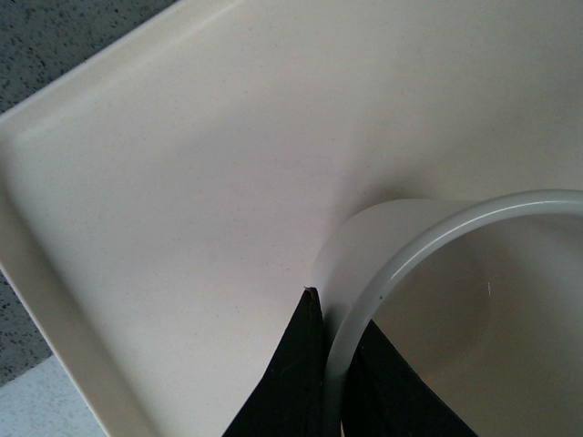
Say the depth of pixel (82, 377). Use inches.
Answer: 6.3 inches
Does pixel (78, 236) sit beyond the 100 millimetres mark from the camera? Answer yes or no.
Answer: yes
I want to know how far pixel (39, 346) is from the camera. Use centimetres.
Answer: 17.1 centimetres
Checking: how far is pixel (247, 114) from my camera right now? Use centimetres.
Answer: 16.6 centimetres
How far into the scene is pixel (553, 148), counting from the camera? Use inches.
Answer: 6.4 inches
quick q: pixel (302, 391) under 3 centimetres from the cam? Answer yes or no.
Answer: no
